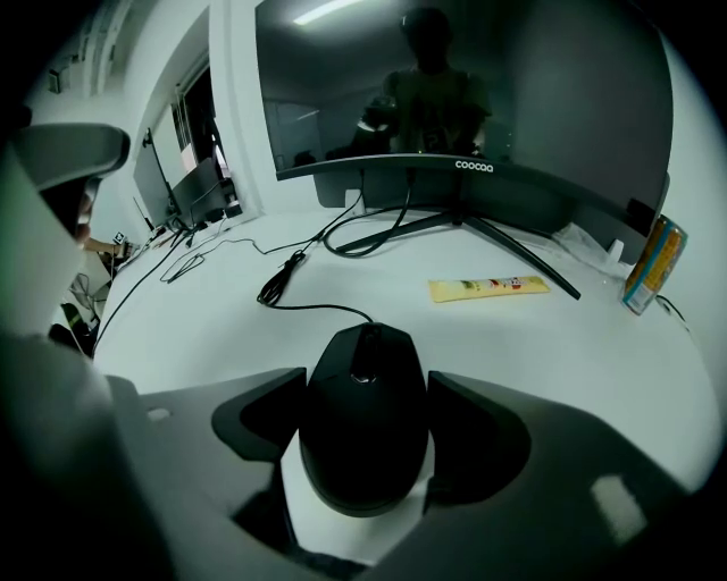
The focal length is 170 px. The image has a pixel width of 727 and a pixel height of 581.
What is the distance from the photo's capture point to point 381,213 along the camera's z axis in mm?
333

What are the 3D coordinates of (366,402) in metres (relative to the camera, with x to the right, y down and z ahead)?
(0.000, 0.064, 0.084)

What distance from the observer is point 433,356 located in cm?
11.5

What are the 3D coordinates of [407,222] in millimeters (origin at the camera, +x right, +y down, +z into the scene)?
(76, -117, 296)

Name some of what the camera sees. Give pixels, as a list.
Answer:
- computer mouse (365,421)
- monitor (477,80)
- table (203,329)

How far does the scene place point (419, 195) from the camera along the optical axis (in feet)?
0.912

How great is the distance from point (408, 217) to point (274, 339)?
11.57 inches

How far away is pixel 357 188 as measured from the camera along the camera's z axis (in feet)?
1.039

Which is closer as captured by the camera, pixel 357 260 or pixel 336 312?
pixel 336 312

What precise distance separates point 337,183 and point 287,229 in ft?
0.476

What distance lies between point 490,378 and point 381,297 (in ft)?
0.370

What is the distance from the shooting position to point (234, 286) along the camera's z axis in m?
0.203

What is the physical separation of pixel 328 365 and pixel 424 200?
11.89 inches

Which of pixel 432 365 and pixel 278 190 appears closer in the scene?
pixel 432 365

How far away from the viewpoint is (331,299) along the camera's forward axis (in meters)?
0.169

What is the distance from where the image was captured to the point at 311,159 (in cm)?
21.8

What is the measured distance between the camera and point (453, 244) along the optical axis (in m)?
0.230
